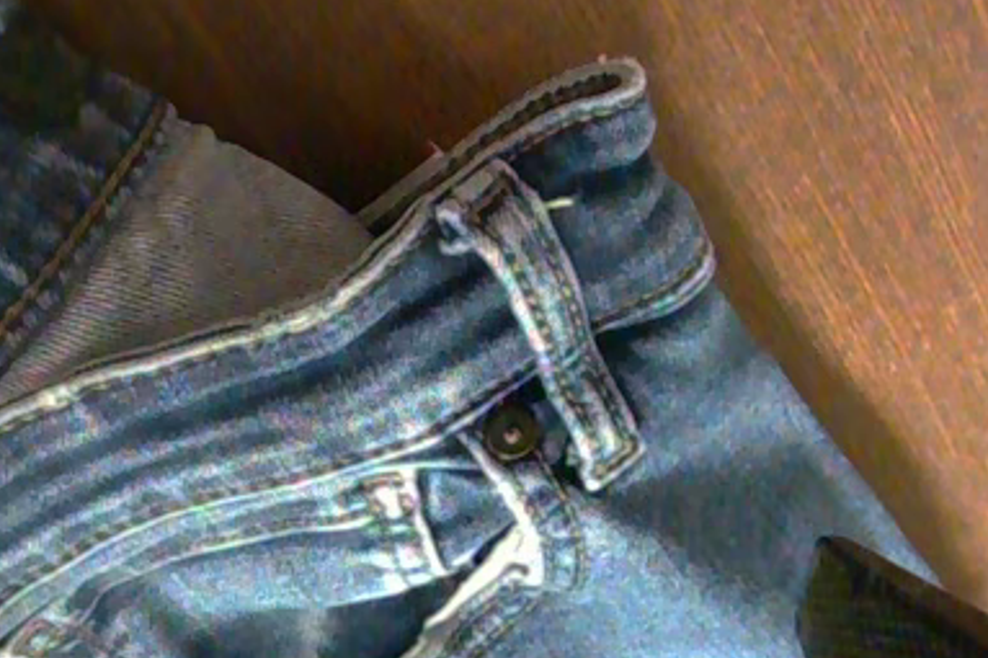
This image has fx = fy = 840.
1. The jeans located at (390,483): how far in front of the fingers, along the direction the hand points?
0.043 m in the pointing direction.
